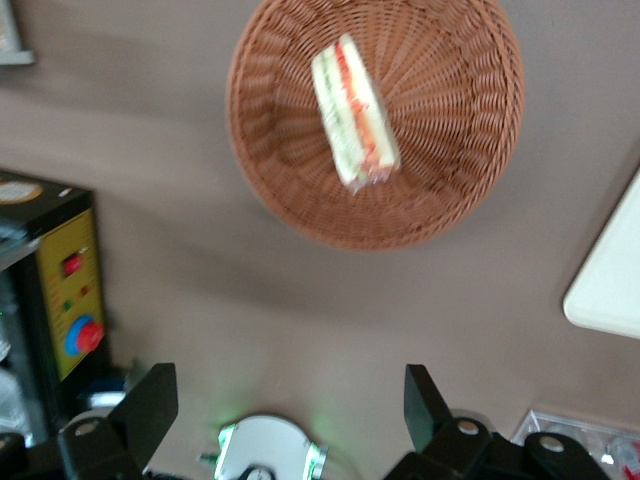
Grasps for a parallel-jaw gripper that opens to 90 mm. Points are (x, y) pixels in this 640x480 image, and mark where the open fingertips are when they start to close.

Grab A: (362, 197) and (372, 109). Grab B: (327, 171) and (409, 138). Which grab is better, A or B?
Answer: B

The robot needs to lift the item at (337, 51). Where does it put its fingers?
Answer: [[324, 141], [391, 117]]

